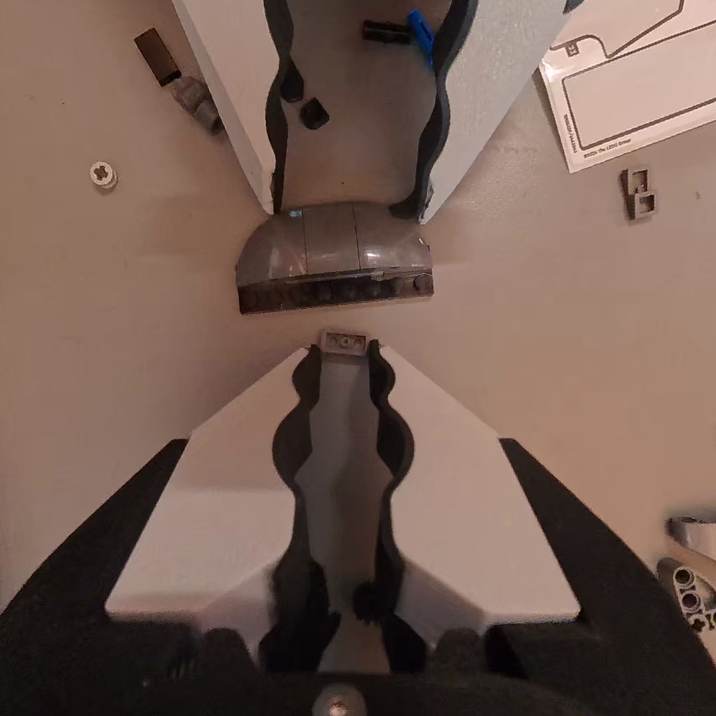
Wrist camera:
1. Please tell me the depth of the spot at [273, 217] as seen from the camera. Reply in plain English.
6.2 inches or so.
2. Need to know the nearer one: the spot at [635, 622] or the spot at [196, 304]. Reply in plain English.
That would be the spot at [635, 622].
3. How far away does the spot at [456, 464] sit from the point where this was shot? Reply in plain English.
I'd say 3.4 inches.
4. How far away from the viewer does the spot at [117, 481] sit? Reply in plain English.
It's 6.0 inches away.
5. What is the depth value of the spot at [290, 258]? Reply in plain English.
Estimated at 5.9 inches.
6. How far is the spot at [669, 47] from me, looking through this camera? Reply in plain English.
Roughly 6.5 inches from the viewpoint.
